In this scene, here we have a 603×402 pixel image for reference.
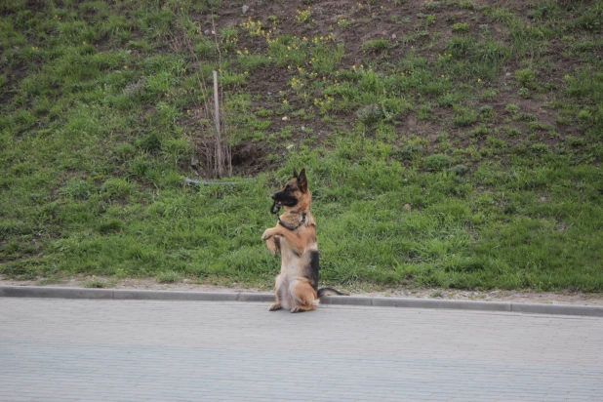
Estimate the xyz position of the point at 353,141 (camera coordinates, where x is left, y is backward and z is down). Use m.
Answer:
(-1.08, -12.77, -1.22)

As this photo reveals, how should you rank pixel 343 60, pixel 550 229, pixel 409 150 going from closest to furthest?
pixel 550 229
pixel 409 150
pixel 343 60

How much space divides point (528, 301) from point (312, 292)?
9.48 feet

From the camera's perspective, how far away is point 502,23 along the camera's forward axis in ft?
49.4

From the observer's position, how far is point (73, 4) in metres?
18.9

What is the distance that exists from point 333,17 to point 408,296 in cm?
990

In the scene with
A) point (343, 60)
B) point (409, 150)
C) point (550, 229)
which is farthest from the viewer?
point (343, 60)

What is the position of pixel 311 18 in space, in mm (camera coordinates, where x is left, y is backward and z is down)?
(-274, -16562, -4895)

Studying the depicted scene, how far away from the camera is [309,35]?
16000 mm

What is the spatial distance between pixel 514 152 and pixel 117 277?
765cm

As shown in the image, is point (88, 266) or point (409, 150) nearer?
point (88, 266)

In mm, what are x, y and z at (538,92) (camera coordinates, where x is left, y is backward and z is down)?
(-5067, -13258, -2330)

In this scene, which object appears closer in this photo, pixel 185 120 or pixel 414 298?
pixel 414 298

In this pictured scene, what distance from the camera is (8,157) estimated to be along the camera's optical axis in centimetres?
1359

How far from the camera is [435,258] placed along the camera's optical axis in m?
9.67

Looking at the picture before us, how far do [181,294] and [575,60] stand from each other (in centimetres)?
1031

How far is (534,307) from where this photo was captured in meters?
8.09

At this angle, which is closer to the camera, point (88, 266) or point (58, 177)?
point (88, 266)

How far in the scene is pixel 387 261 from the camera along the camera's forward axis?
9.66 metres

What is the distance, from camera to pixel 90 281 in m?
9.69

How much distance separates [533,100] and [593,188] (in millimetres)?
3039

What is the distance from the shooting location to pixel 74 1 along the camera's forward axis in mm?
19016

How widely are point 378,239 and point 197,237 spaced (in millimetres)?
3124
